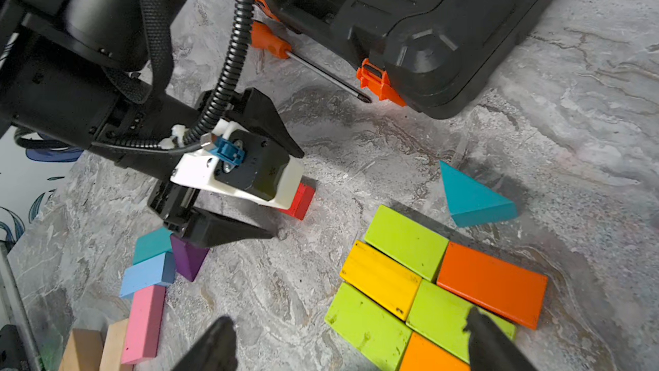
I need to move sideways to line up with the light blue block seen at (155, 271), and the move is 205mm left.
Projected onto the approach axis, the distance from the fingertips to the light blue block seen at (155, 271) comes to 195mm.
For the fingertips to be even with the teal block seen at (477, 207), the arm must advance 121mm.
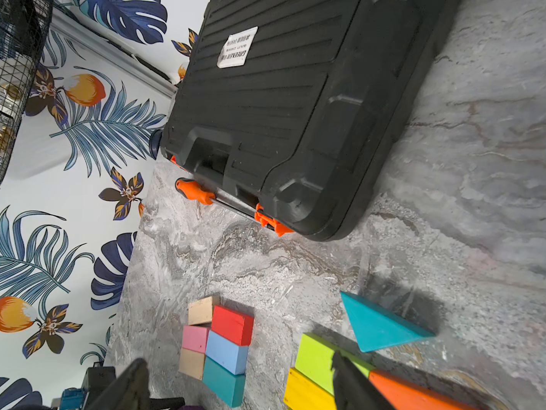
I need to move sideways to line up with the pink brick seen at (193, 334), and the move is 70mm left.
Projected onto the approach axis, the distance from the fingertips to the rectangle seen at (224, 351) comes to 146mm.
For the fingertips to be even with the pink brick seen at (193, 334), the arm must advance 194mm.
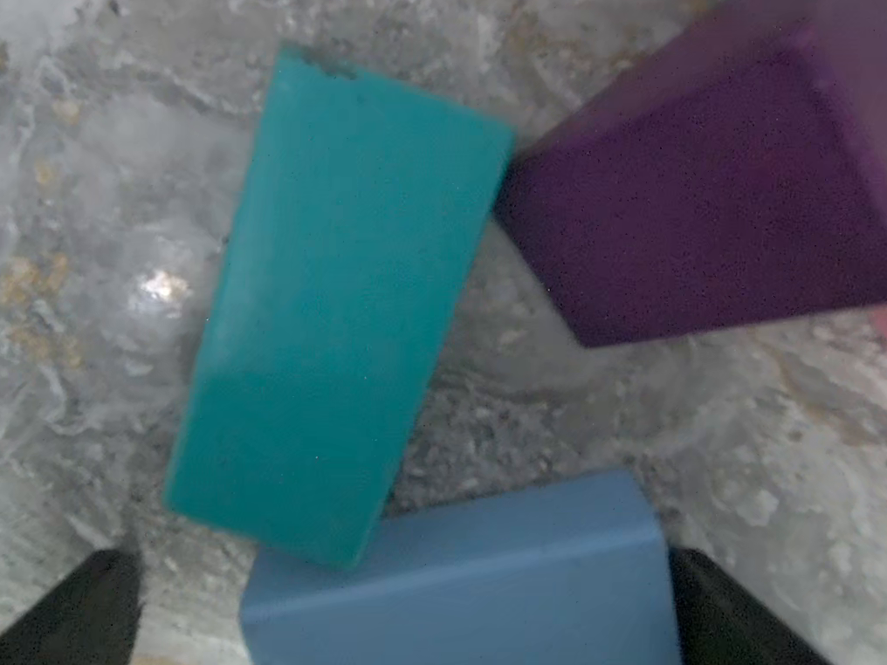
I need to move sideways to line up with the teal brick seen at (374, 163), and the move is 3mm left.
